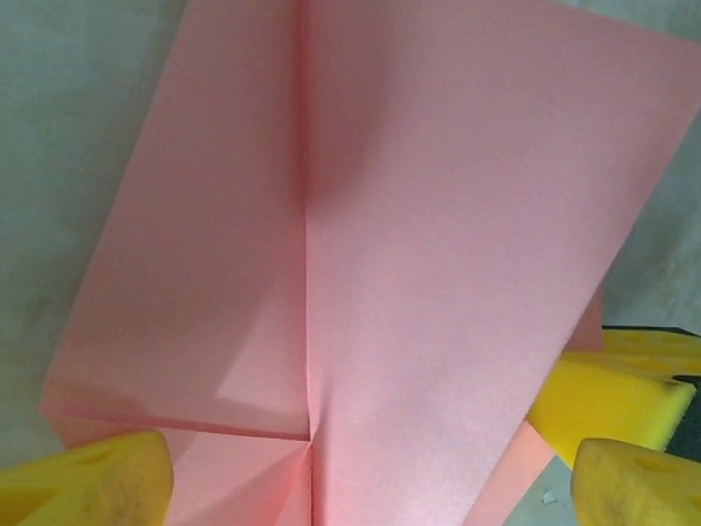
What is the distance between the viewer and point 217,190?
9.7 centimetres

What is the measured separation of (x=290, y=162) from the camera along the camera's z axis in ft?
0.34

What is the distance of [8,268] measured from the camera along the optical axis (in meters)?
0.08

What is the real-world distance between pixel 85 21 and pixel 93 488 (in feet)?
0.23

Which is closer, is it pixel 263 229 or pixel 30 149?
pixel 30 149

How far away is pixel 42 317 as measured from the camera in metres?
0.09

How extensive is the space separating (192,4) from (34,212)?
4.4 cm

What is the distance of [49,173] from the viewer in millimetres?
84

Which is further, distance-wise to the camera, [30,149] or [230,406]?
[230,406]

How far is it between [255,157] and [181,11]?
0.03 m

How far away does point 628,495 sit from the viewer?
7.3 centimetres

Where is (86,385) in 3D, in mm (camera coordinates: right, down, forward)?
(-46, 22, 91)

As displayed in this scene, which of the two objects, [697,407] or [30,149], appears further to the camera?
[697,407]

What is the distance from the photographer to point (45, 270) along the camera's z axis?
0.09m

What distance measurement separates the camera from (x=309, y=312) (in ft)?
0.37

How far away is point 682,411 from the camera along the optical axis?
0.353 ft

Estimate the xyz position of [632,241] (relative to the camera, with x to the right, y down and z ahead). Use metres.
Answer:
(0.106, -0.008, 0.188)

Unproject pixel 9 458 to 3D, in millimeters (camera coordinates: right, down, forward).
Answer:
(-58, 33, 87)

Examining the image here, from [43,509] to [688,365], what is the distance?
137 millimetres

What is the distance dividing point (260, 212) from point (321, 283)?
0.066 feet

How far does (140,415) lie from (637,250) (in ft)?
0.59
